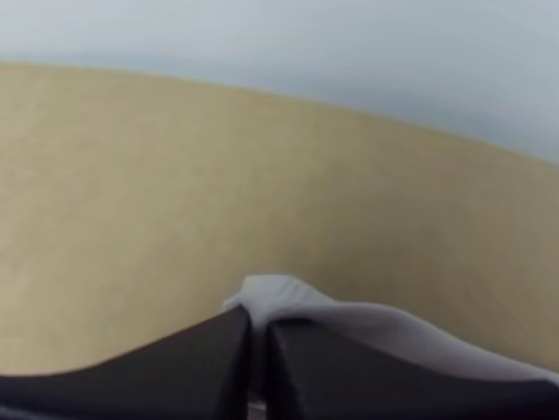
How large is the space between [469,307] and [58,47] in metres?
0.312

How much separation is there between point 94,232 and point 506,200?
26.1cm

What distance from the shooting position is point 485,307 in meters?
0.209

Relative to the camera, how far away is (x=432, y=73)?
1.000 feet

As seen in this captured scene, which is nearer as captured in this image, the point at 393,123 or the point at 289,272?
the point at 289,272

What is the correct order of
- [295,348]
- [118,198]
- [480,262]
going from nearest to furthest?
[295,348] < [118,198] < [480,262]

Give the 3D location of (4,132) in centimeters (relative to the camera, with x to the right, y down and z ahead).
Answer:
(-16.0, -4.5, 21.5)

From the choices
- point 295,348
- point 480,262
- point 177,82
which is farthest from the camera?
point 177,82

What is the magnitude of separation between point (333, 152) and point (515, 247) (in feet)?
0.433

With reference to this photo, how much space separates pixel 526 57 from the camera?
291mm

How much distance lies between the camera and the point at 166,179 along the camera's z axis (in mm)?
219

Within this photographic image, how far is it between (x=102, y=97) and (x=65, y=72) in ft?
0.144

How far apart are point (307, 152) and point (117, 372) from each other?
8.51 inches

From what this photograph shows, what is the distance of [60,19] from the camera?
9.89 inches

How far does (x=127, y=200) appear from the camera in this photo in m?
0.205

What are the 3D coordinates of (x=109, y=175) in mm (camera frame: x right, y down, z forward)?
(-87, -18, 212)

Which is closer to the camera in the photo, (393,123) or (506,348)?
(506,348)

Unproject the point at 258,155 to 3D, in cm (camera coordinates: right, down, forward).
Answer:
(-1.2, -3.1, 24.7)

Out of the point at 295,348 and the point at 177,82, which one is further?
the point at 177,82

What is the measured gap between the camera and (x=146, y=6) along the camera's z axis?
9.98 inches

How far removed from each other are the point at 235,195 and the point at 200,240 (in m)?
0.035

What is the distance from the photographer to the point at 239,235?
206 millimetres

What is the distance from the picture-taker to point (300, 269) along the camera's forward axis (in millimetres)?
200
